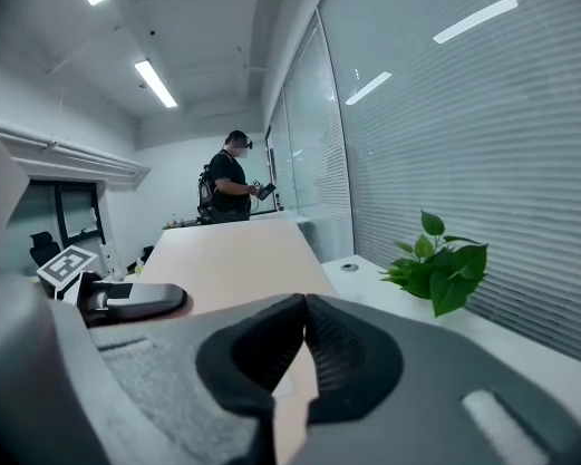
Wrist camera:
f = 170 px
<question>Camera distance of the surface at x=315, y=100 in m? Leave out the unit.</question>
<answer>1.00</answer>
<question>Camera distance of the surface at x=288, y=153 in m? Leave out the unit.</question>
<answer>1.92</answer>
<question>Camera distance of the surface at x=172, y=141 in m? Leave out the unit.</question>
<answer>3.18</answer>
